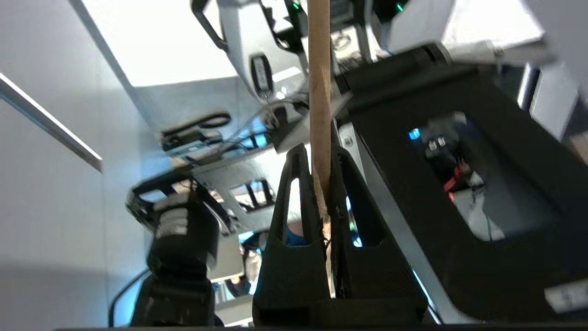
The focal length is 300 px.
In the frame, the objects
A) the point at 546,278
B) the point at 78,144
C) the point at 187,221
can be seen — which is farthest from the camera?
the point at 78,144

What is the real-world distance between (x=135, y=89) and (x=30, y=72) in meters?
0.588

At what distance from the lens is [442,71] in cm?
34.2

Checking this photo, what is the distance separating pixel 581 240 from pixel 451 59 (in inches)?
9.82

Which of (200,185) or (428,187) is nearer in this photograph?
(428,187)

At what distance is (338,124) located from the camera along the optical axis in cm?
35.1

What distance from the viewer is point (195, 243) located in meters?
0.360

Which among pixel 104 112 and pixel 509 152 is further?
pixel 104 112

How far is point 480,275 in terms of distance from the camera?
0.631 ft

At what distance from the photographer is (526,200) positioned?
24.5 centimetres

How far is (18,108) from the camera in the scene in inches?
16.63

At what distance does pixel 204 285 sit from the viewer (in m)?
0.350

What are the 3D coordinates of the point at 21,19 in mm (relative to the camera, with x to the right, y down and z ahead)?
(-439, -242, 482)

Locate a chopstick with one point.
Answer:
[319,92]

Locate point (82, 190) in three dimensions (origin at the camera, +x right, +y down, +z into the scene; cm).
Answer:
(-39.4, 4.0, 55.6)

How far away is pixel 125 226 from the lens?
727mm

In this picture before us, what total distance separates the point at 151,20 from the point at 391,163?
824mm

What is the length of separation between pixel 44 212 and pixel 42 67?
260 millimetres
